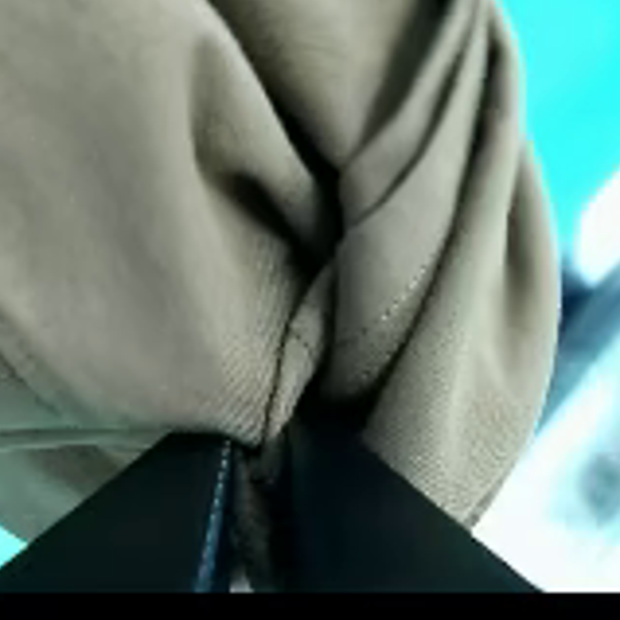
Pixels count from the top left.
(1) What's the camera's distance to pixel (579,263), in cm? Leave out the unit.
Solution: 58.0
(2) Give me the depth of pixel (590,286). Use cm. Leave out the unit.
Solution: 59.2
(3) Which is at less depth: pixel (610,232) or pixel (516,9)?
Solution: pixel (516,9)
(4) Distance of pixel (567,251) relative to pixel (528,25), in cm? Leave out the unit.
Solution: 13.9
